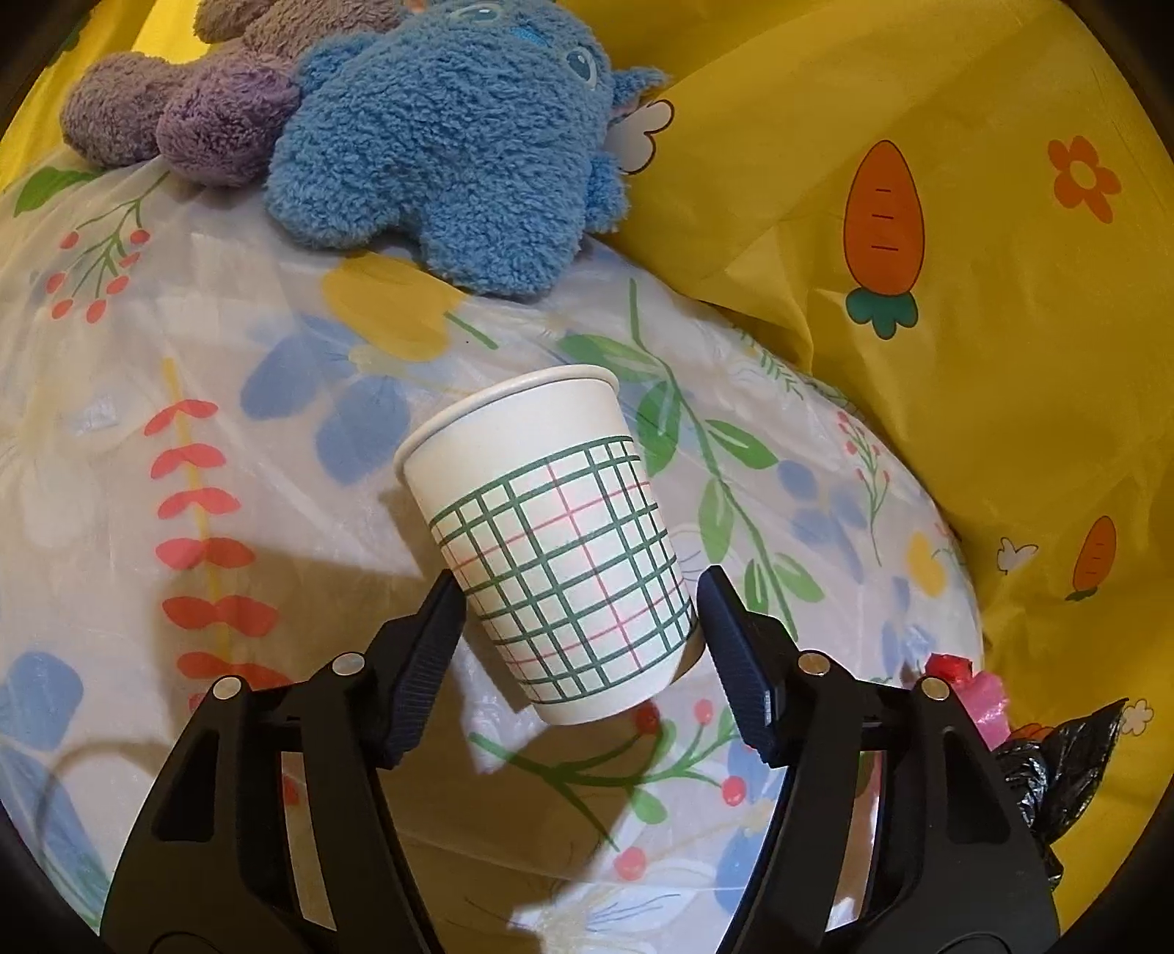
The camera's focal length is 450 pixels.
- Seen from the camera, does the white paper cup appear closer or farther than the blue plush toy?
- closer
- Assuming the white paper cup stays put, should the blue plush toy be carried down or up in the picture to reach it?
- down
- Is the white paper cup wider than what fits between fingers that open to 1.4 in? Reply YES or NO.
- YES
